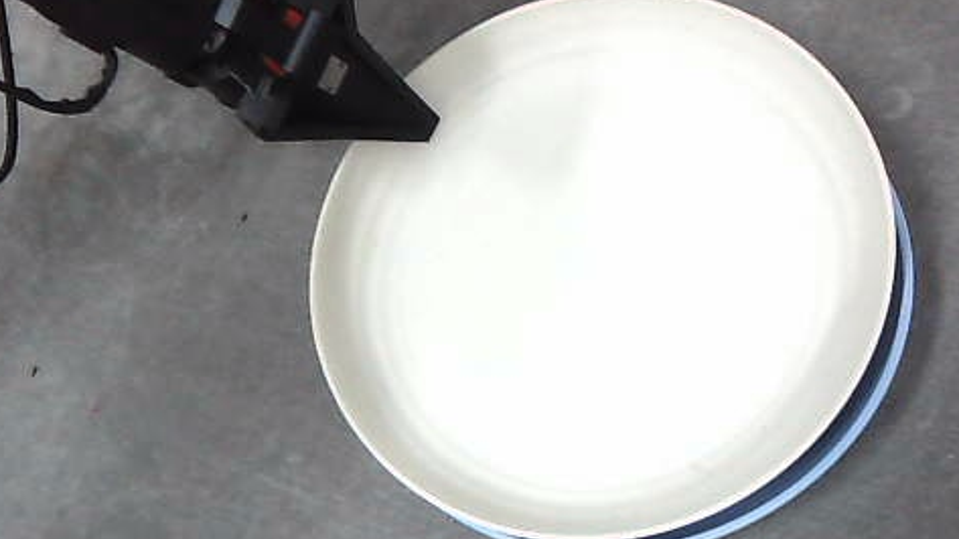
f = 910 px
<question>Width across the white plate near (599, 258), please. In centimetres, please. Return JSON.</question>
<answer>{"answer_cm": 21}</answer>
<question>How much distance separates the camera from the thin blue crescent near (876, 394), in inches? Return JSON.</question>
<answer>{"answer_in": 12}</answer>
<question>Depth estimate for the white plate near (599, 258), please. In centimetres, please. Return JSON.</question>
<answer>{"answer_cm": 35}</answer>
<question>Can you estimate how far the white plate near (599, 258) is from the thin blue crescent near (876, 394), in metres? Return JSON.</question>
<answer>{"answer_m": 0.11}</answer>
